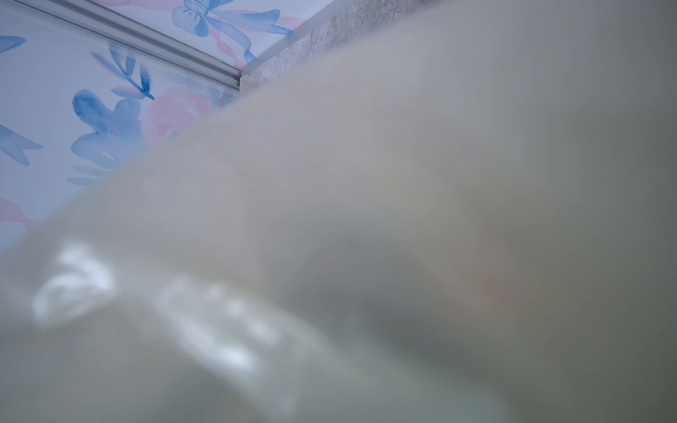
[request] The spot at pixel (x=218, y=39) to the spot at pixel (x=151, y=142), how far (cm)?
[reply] 20.2
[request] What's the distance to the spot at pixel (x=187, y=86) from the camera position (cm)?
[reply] 44.7
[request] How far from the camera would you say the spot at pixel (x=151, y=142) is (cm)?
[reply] 42.2
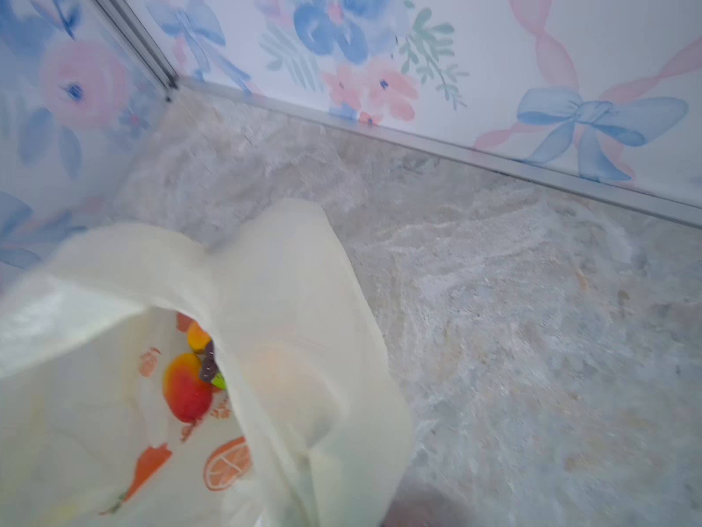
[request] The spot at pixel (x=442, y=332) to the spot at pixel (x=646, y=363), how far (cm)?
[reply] 20.9
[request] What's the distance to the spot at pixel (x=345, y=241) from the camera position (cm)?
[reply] 41.5
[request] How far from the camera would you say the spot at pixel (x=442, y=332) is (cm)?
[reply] 37.0
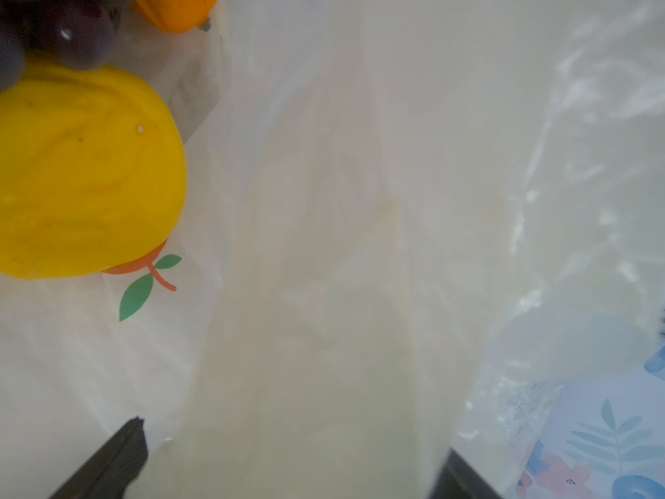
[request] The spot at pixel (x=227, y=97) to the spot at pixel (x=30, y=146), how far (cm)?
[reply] 10.7
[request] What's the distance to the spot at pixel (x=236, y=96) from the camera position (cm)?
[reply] 17.0
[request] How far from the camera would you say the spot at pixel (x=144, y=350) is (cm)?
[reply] 15.9
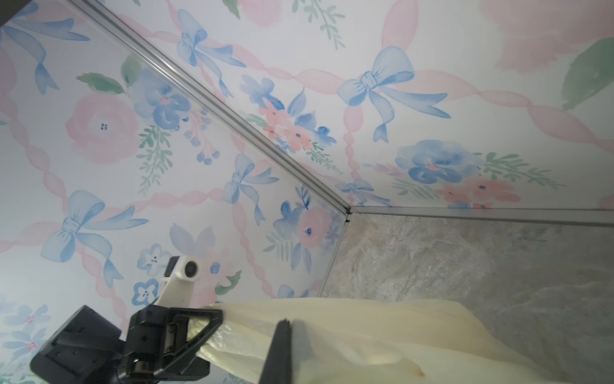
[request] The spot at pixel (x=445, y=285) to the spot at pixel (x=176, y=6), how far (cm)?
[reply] 75.1
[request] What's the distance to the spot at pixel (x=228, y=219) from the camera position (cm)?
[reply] 68.8
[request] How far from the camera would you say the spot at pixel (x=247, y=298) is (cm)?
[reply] 70.5
